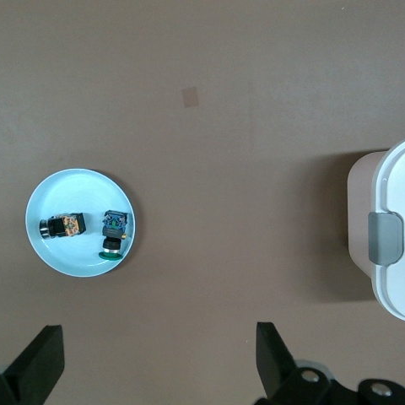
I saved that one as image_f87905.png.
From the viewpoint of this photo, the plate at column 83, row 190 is 21.6 in away.
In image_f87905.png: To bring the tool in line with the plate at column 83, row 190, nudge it left.
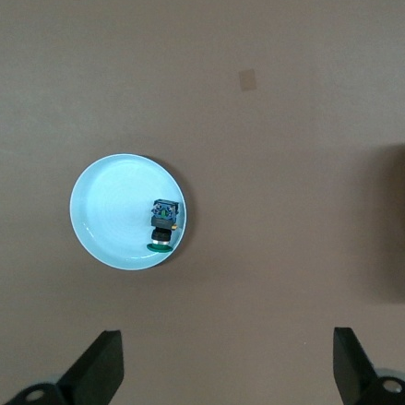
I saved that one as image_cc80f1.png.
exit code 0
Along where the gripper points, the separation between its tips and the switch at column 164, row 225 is 14.9 in.
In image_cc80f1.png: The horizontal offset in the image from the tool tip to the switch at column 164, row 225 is 4.9 in to the left.
